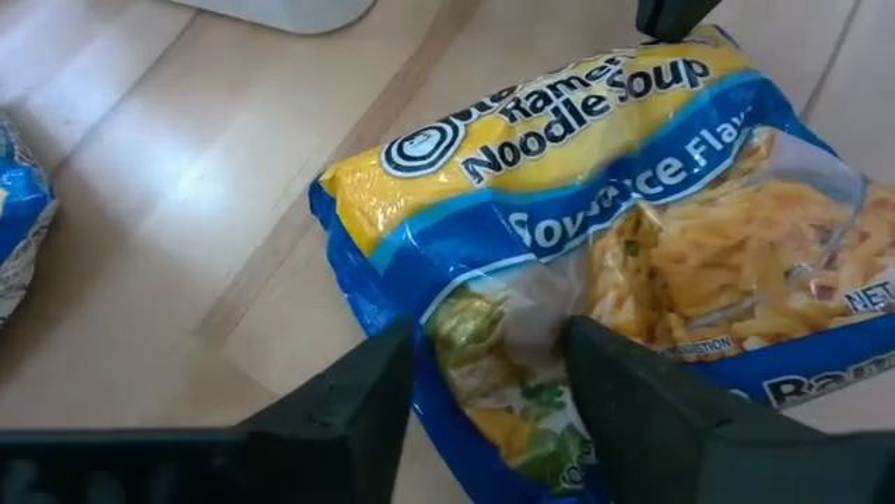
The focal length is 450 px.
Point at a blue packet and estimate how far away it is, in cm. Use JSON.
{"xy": [602, 223], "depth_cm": 10.4}
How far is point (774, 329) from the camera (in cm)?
8.9
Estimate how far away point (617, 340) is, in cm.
8.9
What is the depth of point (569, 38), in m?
0.17
